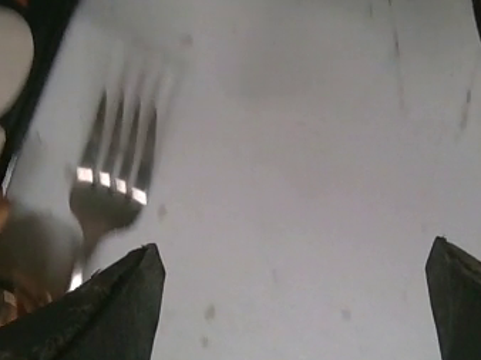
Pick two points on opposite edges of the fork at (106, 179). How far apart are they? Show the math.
Physical size ~ 2.7 cm
Endpoints: (76, 174), (149, 187)
Size in the image = sqrt((149 - 76)**2 + (187 - 174)**2) = 74 px
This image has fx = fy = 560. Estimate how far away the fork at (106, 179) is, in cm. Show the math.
Depth = focal length * physical size / size in the image = 560 * 2.7 / 74 = 20.4 cm
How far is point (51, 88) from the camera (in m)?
0.191
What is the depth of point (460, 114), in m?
0.194
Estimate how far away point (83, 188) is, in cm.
20.3
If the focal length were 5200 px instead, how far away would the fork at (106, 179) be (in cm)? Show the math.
Depth = focal length * physical size / size in the image = 5200 * 2.7 / 74 = 189.7 cm
